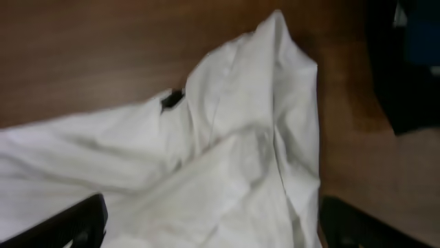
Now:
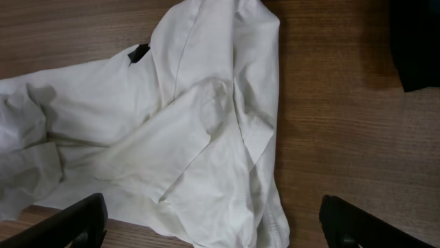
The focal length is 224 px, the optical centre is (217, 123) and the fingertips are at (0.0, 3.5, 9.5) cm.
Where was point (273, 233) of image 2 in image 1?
out of view
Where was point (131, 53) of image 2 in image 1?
[164, 100]
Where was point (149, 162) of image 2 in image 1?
[180, 212]
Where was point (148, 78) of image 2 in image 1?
[182, 124]
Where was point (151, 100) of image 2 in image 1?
[184, 145]
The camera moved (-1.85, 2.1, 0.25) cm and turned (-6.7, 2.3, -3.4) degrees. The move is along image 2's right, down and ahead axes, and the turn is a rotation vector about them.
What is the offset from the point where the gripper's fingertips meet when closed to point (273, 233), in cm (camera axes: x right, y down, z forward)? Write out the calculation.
Same point in image 1: out of view, so can't triangulate
Estimated depth ≈ 23.9 cm
Right of the camera = (x - centre x) × depth / focal length = (273 - 217) × 23.9 / 224 = 6.0 cm
Down from the camera = (y - centre y) × depth / focal length = (233 - 123) × 23.9 / 224 = 11.7 cm
Offset = (right, down, depth) - fingertips = (6.0, 11.7, 23.9) - (0.0, 3.5, 9.5) = (6.0, 8.2, 14.4) cm
Between the fingers? no
